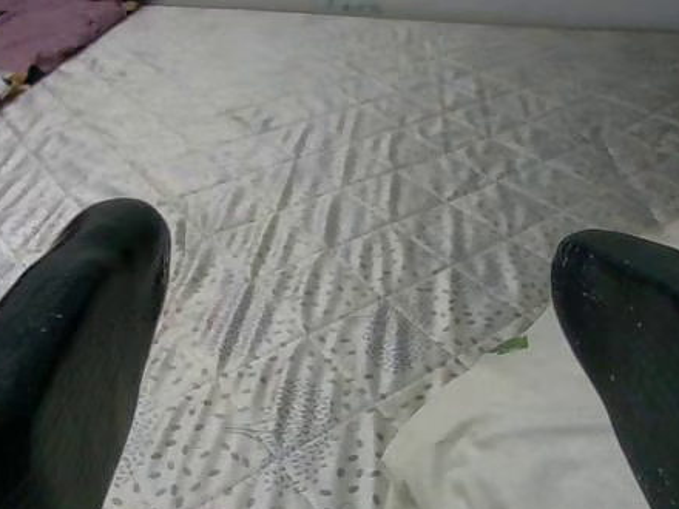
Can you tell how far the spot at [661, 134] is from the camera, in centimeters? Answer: Roughly 94.5 cm
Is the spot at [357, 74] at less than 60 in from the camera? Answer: Yes
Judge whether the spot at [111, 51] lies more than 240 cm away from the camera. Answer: No
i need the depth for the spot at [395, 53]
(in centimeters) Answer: Roughly 118.3 cm
